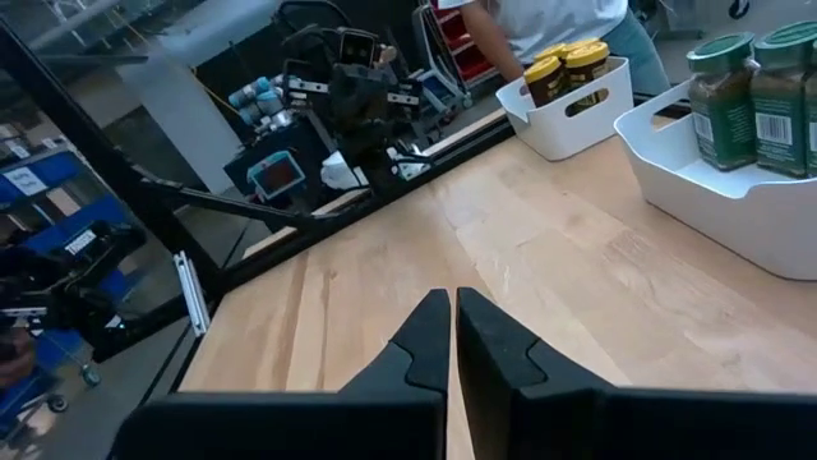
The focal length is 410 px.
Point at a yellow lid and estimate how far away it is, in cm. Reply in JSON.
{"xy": [594, 53], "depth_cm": 49.8}
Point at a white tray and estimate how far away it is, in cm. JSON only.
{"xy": [744, 205], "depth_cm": 26.0}
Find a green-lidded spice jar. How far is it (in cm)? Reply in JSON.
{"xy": [721, 64], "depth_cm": 32.6}
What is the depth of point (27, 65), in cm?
57.1
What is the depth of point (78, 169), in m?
3.731
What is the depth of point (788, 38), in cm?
28.8
